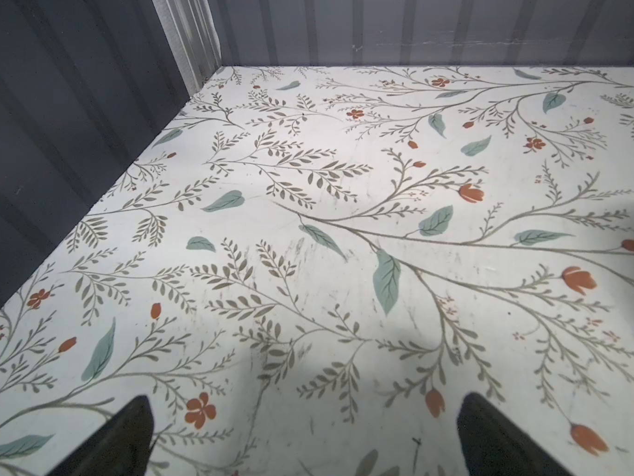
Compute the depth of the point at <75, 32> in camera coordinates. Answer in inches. Close to 10.7 in.
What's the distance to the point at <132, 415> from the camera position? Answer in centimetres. Somewhere near 8.3 cm.
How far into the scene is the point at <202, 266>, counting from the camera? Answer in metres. 0.198 m from the camera.
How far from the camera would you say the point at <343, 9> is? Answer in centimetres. The camera is 35.4 cm from the point at <343, 9>.
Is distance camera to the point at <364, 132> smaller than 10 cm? No
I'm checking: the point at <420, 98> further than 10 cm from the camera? Yes
